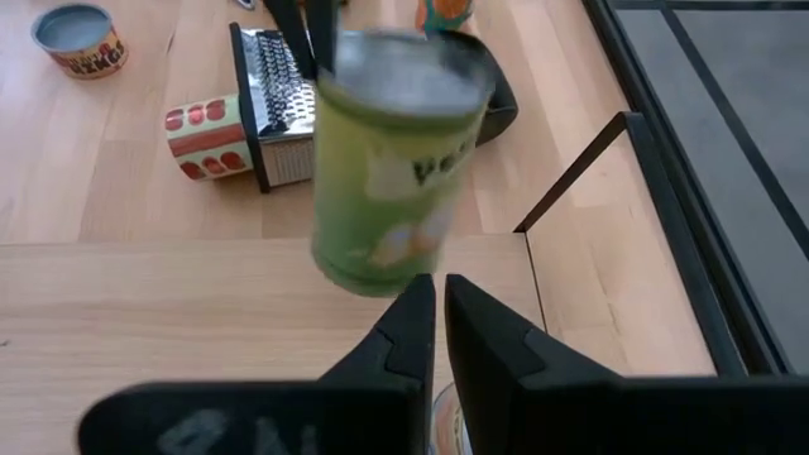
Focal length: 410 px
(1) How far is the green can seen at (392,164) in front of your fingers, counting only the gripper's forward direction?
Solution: The forward distance from the fingertips along the gripper's axis to the green can seen at (392,164) is 4.7 cm.
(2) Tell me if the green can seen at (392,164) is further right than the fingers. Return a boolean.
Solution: False
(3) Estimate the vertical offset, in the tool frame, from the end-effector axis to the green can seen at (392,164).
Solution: The up/down move of the end effector in its own frame that lines it up with the green can seen at (392,164) is 2.5 cm up.
